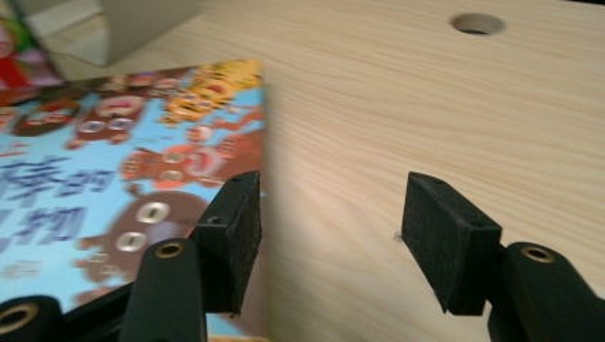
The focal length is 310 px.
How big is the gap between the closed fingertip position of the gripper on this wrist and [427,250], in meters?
0.040

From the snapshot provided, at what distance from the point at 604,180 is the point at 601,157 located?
0.061 feet

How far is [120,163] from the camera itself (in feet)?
0.562

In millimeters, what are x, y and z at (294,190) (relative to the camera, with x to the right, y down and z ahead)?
(-4, 12, 188)

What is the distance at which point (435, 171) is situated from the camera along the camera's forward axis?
187 millimetres

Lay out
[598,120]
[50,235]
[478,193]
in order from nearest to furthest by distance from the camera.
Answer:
[50,235]
[478,193]
[598,120]

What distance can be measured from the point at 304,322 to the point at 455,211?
0.094 metres

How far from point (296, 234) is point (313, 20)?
0.858ft

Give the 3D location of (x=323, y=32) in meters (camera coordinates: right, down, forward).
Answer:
(0.022, -0.143, 0.317)

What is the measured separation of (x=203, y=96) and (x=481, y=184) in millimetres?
183

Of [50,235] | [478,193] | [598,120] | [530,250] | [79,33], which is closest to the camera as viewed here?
[530,250]

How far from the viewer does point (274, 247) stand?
16.4 cm

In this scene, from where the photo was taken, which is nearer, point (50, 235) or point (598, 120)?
point (50, 235)

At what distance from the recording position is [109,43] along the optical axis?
30.6 cm

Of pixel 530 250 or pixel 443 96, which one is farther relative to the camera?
pixel 443 96

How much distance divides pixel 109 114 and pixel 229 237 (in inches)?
7.17

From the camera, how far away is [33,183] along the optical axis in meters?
0.165

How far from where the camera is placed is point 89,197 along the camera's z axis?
0.511ft

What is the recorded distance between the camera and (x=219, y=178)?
0.158m

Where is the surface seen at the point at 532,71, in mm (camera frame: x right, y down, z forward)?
(181, -77, 241)

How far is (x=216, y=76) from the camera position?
22.6 cm

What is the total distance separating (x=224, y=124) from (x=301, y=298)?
108 millimetres

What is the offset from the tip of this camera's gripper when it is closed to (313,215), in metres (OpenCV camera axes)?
(-0.003, 0.019, 0.062)

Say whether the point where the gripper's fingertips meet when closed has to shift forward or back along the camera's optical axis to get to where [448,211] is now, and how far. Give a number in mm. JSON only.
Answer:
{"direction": "back", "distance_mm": 37}

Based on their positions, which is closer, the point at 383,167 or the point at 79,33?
the point at 383,167

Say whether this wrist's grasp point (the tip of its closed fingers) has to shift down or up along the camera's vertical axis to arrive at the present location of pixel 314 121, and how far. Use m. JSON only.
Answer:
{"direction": "up", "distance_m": 0.042}

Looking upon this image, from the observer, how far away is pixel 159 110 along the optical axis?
20.2 cm
